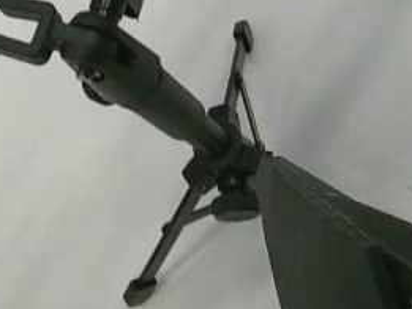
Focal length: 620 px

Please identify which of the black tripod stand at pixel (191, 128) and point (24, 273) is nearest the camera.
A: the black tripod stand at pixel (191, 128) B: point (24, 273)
A
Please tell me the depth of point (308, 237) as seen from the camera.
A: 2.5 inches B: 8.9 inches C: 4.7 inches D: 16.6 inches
C
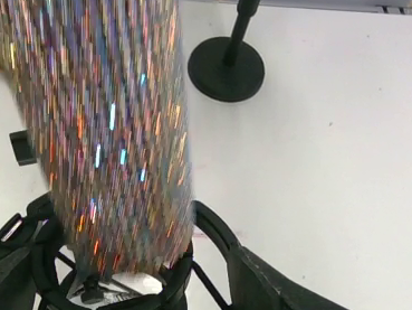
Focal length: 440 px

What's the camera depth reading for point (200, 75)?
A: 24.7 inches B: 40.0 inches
A
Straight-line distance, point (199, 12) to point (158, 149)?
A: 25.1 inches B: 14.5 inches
A
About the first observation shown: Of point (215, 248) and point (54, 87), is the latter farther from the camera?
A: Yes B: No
A
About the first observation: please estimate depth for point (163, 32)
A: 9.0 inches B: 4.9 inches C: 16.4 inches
C
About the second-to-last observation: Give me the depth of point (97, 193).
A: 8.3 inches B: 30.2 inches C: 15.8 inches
C
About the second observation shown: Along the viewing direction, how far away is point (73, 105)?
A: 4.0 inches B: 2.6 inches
A
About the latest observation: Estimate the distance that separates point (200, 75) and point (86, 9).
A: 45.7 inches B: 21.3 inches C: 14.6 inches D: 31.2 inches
B
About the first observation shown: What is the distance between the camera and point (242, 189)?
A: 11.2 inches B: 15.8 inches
A
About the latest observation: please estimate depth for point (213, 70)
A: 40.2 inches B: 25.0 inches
B
